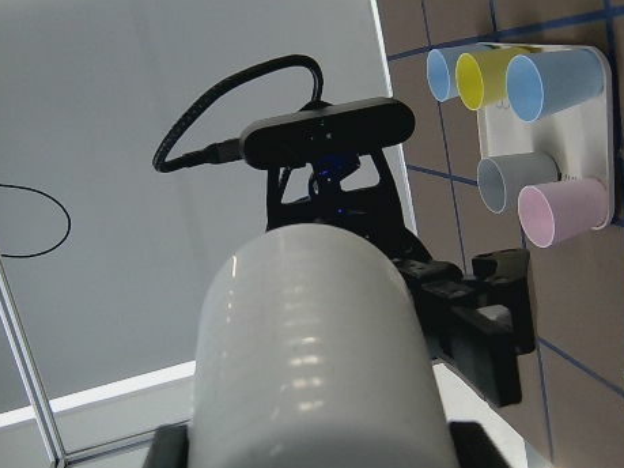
Input: How far away does the point at (555, 452) sit from the point where this was shot? Round it.
Output: 109 centimetres
Input: Estimate how far from the lens the point at (428, 331) is. Round it.
Output: 26 centimetres
Input: How far off is the point at (336, 192) from whoever took this picture? Round it.
Output: 32 centimetres
